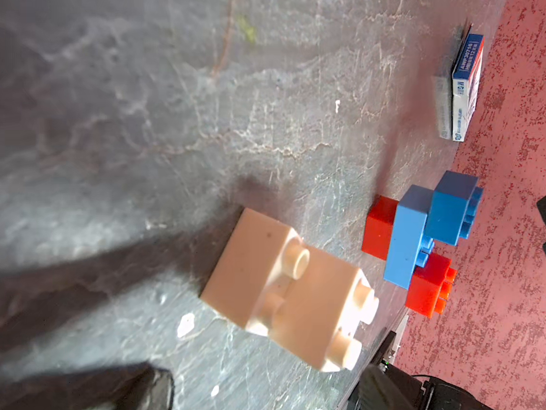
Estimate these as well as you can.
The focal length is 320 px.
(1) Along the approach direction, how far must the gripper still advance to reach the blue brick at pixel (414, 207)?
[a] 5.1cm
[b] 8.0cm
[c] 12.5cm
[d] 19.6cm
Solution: c
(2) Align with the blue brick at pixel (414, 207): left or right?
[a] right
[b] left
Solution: a
